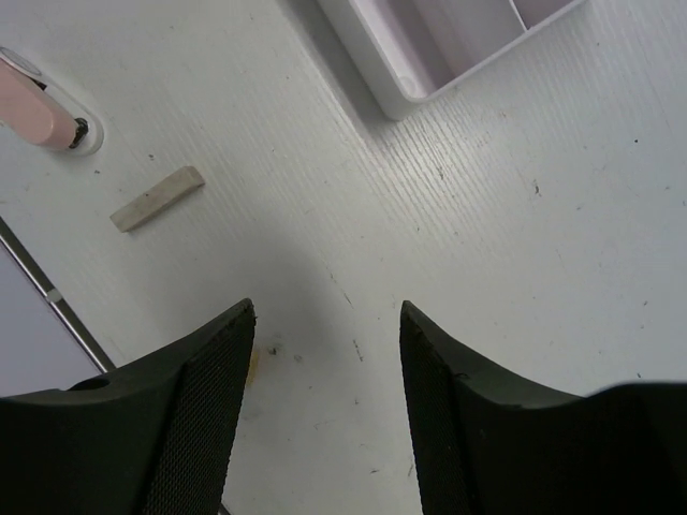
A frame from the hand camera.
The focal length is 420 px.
**Question:** Please estimate the fingertips' distance from the grey stick at (157, 197).
**Answer:** It measures 14.6 cm.

**Question:** how far forward along the tool axis is the pink eraser at (32, 102) relative to the finger tips
**Answer:** Approximately 11.5 cm.

**Question:** Is the gripper currently to the right of the pink eraser at (32, 102), so that it must move left?
**Answer:** Yes.

